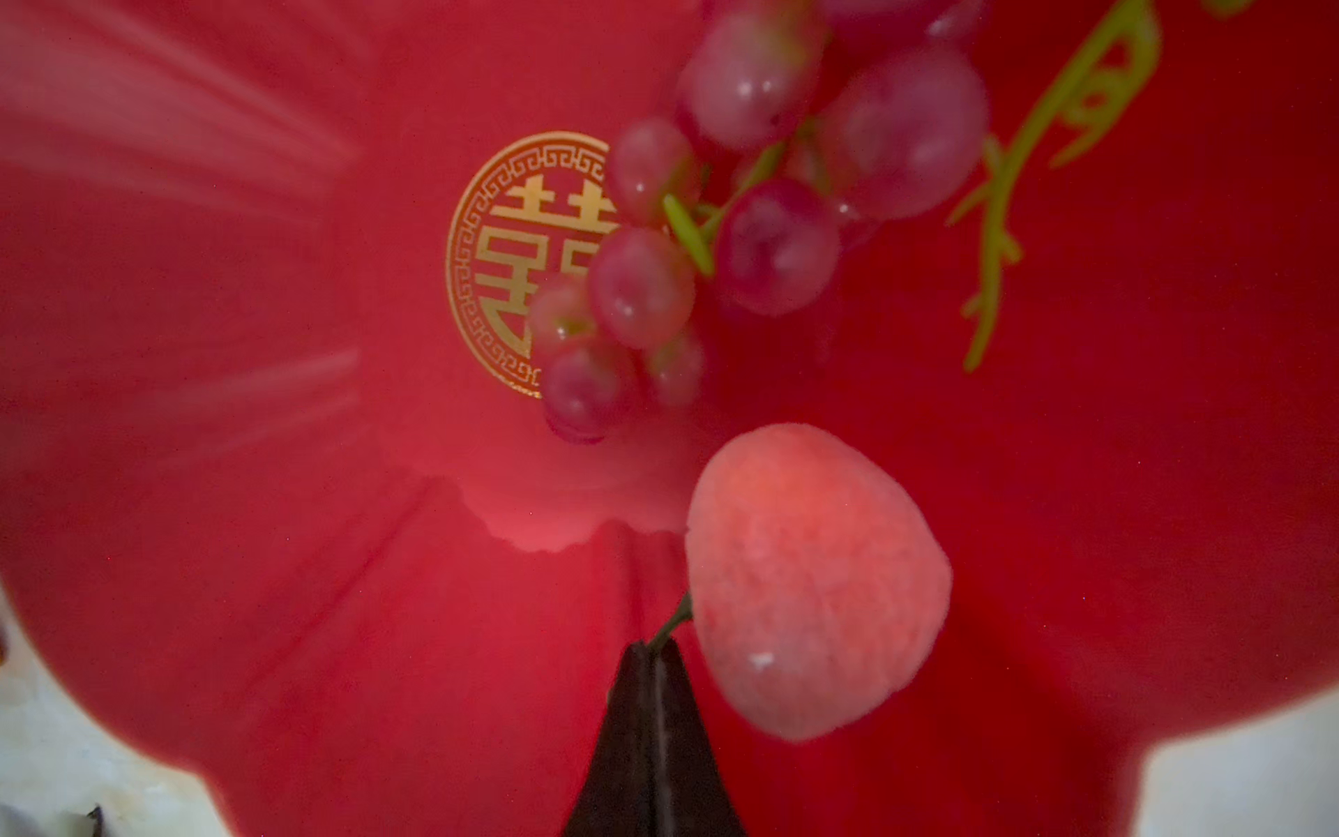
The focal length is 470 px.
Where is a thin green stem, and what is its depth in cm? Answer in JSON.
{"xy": [685, 231], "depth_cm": 7.3}
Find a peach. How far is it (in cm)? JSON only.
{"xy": [844, 562], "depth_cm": 6.0}
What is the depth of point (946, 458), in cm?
8.2
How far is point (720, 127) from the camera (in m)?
0.066
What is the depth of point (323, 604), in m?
0.117
